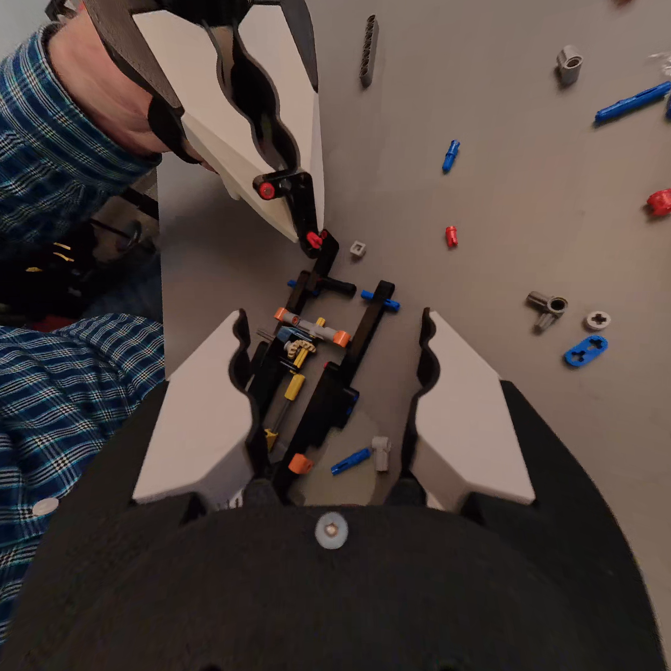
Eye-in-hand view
distance from camera to the partly built black lego assembly near <326, 401>? Answer in a sentence.
Answer: The camera's distance to the partly built black lego assembly near <326, 401> comes out to 16.2 centimetres.
distance from camera to the point at <221, 215>? Answer in a sentence.
Answer: The camera's distance to the point at <221, 215> comes out to 26.4 centimetres.
distance from camera to the blue pin near <350, 461>? Answer in a sentence.
Answer: The camera's distance to the blue pin near <350, 461> comes out to 15.1 centimetres.
distance from camera to the grey table near <508, 217>? Answer in a sentence.
Answer: The camera's distance to the grey table near <508, 217> comes out to 14.5 centimetres.
